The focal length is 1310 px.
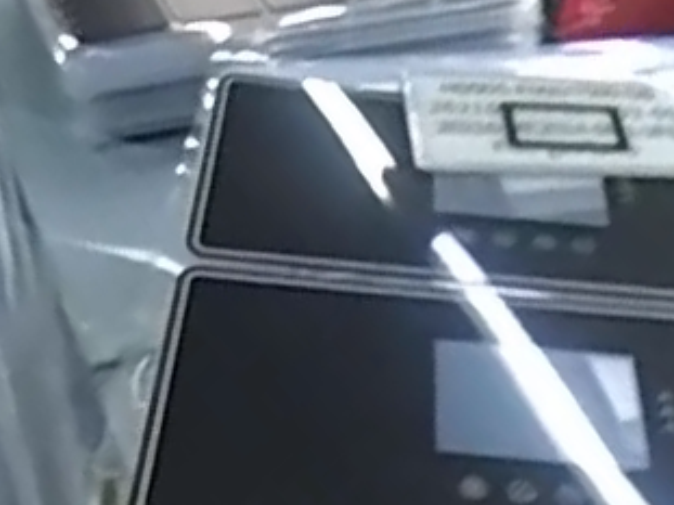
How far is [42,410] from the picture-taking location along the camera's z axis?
2.134 ft

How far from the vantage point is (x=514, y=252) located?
0.572 meters

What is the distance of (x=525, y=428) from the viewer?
52.0cm

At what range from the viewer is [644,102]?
650 millimetres

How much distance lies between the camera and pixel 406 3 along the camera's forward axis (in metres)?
0.727

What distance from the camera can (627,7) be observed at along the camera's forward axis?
2.682 ft

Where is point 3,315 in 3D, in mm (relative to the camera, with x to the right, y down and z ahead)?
(-160, 30, 641)

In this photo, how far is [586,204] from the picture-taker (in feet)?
1.973

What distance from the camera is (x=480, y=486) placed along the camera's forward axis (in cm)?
47.2

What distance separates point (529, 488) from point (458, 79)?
0.825 feet

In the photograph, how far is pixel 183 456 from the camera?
2.167 ft

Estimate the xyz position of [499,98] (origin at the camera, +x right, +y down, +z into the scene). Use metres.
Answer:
(0.081, -0.077, 0.647)

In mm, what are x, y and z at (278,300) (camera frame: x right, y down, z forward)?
(-28, 23, 637)
